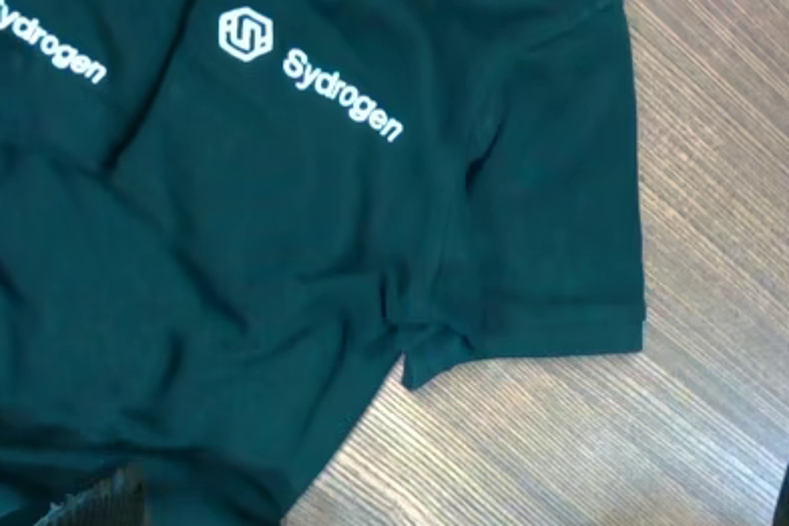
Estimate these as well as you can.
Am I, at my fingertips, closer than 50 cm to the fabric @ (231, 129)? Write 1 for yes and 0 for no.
1

